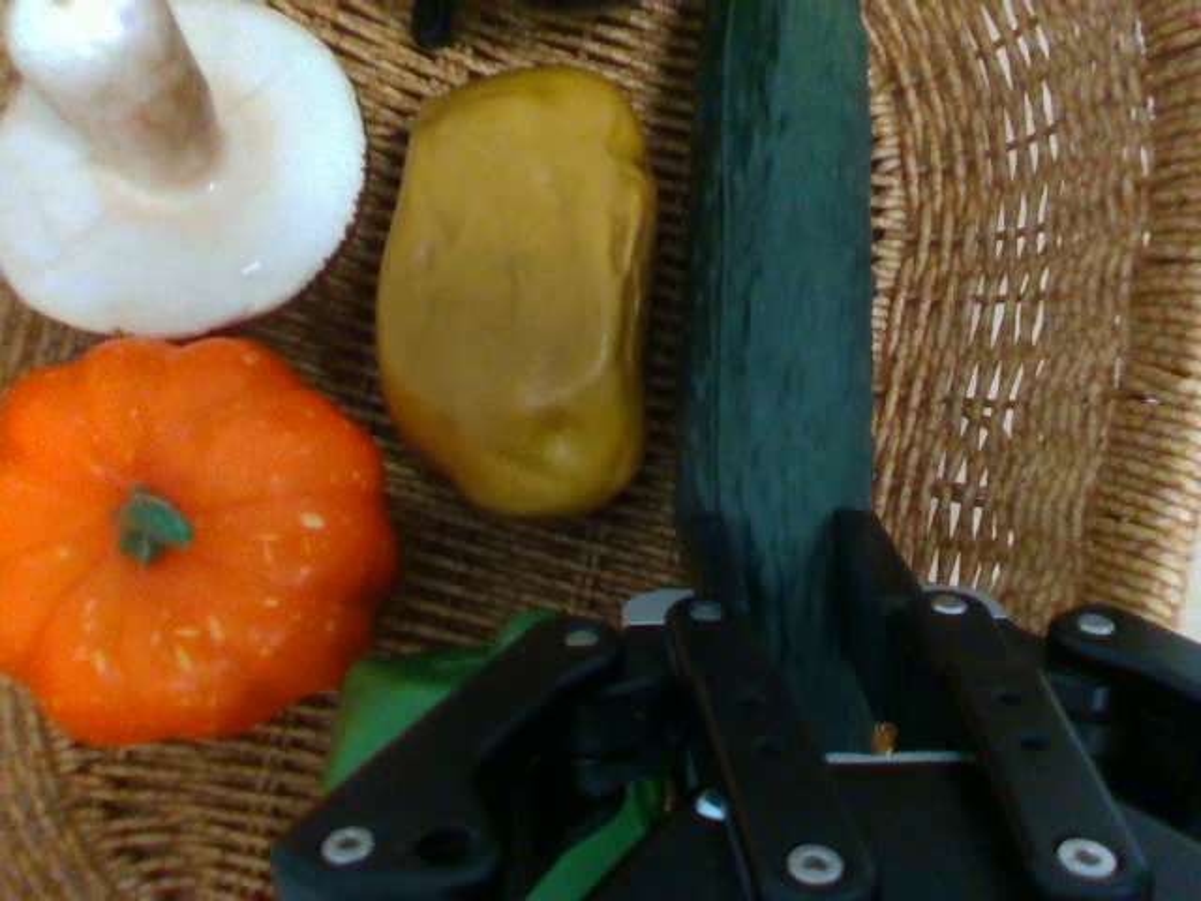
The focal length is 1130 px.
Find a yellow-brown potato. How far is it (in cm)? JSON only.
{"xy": [516, 290], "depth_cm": 21.7}
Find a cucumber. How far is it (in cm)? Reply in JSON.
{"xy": [777, 357], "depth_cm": 21.0}
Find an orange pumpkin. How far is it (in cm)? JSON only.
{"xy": [177, 524], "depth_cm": 18.8}
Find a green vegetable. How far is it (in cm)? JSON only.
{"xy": [404, 695], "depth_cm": 19.5}
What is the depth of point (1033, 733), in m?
0.11
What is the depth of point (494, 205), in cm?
21.9
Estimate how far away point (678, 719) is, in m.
0.15
